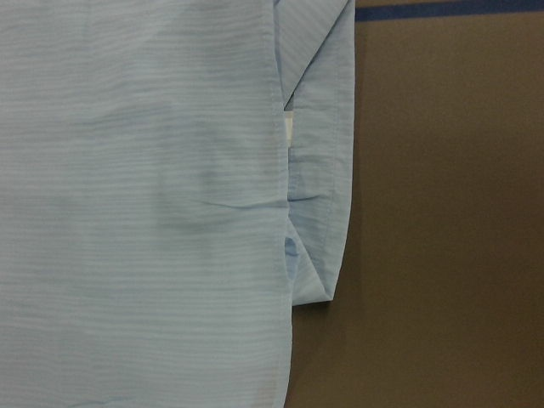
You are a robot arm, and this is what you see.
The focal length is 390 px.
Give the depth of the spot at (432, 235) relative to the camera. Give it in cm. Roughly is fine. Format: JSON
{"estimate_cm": 25}
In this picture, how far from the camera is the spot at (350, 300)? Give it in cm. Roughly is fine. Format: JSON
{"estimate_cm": 25}
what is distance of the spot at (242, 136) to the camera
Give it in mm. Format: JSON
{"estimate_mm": 272}
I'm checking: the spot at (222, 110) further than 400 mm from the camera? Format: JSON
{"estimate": false}
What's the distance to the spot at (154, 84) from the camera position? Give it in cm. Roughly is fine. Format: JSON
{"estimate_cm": 29}
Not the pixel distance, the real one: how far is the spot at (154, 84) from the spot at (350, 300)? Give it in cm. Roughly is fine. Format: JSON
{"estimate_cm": 20}
